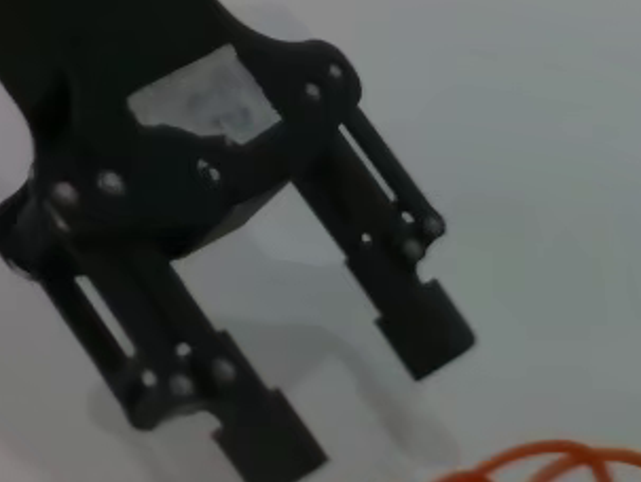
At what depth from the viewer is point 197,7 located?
0.920 ft

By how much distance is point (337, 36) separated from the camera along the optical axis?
481 millimetres

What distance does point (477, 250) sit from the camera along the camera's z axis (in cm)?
41.3

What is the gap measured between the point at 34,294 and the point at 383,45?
17.9cm

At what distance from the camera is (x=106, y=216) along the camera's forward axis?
0.816ft

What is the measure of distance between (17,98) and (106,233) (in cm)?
4.0

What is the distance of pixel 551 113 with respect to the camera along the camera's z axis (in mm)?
475

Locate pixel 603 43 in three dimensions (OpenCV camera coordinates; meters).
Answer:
(0.115, -0.081, 0.516)

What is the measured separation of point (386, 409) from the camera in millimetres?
359

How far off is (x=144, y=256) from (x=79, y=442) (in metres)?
0.097

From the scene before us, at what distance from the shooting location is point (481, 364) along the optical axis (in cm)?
37.8

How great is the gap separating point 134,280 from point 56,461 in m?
0.096

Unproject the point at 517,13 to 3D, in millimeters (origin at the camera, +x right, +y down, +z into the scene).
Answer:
(79, -92, 518)

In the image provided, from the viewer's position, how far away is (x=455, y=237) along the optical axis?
41.6 centimetres

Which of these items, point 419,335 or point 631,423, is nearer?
point 419,335

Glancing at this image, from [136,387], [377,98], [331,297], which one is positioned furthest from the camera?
[377,98]

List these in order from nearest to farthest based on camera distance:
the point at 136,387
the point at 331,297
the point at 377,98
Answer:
the point at 136,387
the point at 331,297
the point at 377,98

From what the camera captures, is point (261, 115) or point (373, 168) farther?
point (373, 168)

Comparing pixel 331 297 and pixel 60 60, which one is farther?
pixel 331 297

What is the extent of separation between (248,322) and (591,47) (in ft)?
0.709

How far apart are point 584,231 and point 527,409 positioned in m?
0.087

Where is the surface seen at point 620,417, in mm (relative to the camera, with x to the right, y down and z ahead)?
(89, 53, 373)

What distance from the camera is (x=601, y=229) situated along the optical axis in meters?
0.433
